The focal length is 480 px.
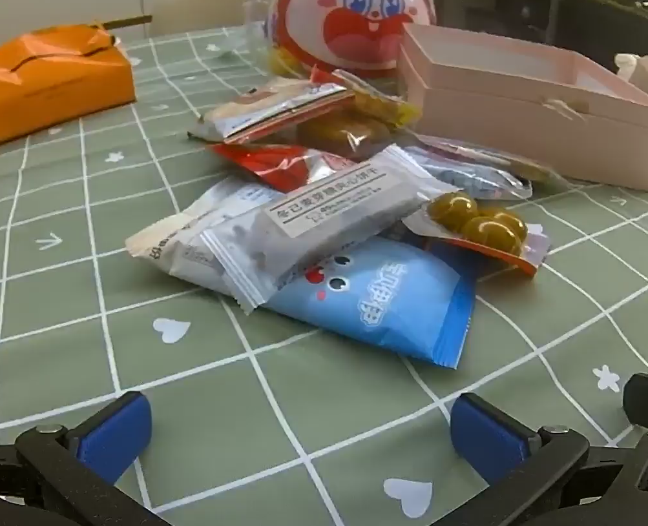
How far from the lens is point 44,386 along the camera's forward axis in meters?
0.153

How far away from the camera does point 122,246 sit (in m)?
0.229

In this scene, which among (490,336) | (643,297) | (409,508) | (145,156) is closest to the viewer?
(409,508)

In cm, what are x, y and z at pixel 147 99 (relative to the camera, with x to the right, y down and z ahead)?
(-17.0, -16.1, 43.2)

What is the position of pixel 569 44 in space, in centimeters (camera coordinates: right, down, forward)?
(123.1, -109.4, 201.2)

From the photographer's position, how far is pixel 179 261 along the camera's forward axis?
0.203m

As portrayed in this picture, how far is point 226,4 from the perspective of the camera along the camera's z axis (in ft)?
2.782

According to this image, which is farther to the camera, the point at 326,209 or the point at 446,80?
the point at 446,80

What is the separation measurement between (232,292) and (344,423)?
70mm

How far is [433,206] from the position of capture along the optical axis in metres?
0.235

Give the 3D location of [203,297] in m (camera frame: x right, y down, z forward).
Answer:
(-0.050, 0.014, 0.199)

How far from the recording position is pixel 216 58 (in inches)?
22.04

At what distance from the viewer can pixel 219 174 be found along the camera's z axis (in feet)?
0.956

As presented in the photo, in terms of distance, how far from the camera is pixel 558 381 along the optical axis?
0.167 meters

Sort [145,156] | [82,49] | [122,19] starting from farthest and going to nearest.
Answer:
[122,19] > [82,49] > [145,156]

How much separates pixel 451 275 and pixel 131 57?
20.53 inches

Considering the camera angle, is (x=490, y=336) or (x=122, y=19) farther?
(x=122, y=19)

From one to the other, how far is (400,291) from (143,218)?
148 millimetres

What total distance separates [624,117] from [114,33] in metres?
1.269

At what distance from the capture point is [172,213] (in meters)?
0.255

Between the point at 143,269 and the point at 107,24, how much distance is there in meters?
1.225

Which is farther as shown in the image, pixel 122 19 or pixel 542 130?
pixel 122 19
